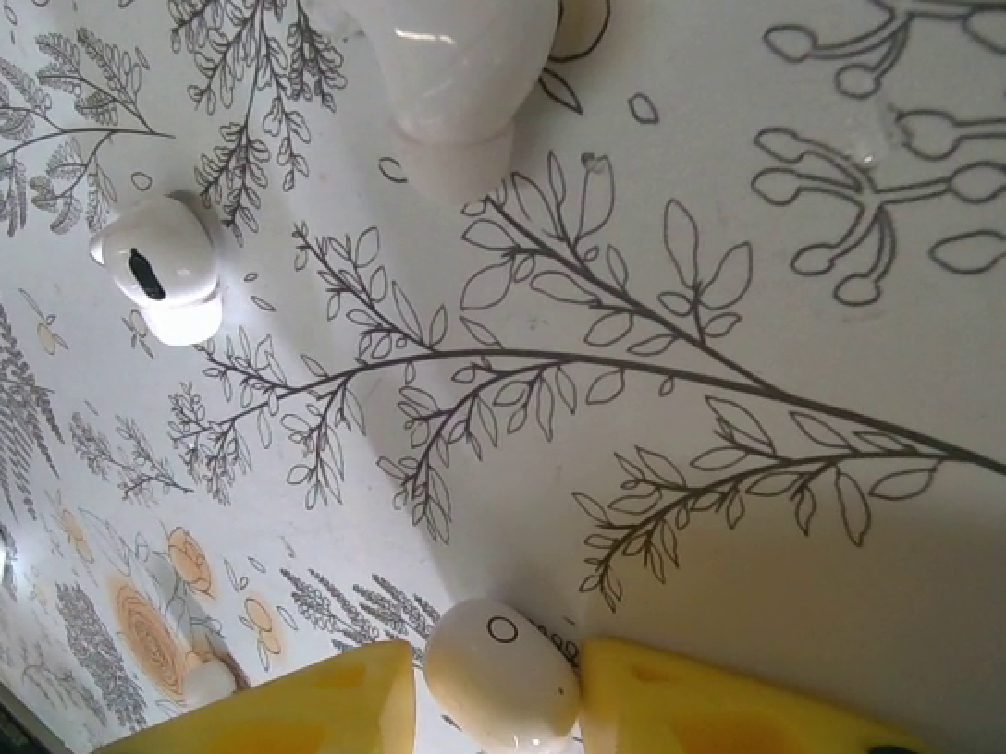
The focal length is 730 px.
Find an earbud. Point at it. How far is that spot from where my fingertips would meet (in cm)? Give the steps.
Where the fingertips would meet: pixel (500, 673), depth ≈ 9.3 cm
Earbud: pixel (156, 250), depth ≈ 10.3 cm
Forward = object depth - fingertip depth = 10.3 - 9.3 = 1.0 cm
Right of the fingertips ≈ -4.9 cm
Down from the fingertips ≈ -5.7 cm
Total distance = sqrt(forward^2 + right^2 + down^2) = sqrt(1.0^2 + (-4.9)^2 + (-5.7)^2) = 7.6 cm
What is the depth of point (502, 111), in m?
0.064
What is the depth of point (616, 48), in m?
0.063
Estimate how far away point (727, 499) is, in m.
0.072
